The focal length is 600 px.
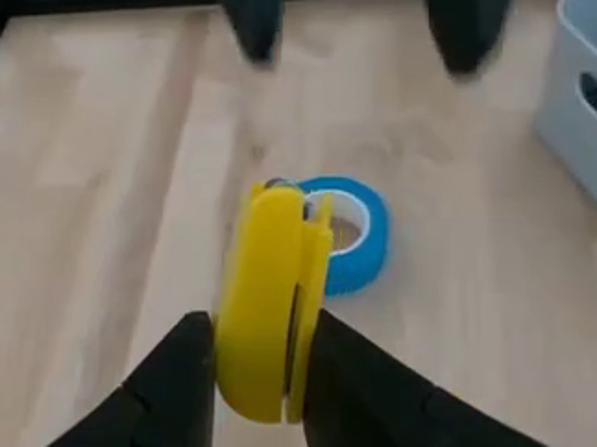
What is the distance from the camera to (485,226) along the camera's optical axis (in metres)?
0.345

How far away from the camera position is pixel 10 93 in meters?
0.437

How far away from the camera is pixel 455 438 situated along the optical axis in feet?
0.211

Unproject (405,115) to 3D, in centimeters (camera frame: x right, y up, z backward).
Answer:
(6.5, 6.8, -39.5)

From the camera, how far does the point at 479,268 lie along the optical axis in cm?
33.1

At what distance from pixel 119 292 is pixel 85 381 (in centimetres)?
5.4

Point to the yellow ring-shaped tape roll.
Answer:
(263,298)

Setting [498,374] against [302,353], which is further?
[498,374]

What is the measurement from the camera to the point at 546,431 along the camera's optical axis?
0.284 m

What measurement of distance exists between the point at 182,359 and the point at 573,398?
259mm

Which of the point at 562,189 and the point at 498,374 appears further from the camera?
the point at 562,189

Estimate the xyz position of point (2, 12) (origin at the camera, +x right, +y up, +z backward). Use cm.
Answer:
(-25.6, 18.4, -48.5)

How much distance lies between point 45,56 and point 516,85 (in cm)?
34.5

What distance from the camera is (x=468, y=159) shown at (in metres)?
0.372

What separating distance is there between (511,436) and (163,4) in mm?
475

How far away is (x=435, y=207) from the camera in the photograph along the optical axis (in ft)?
1.162

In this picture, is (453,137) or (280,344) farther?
(453,137)

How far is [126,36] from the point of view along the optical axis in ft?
1.521
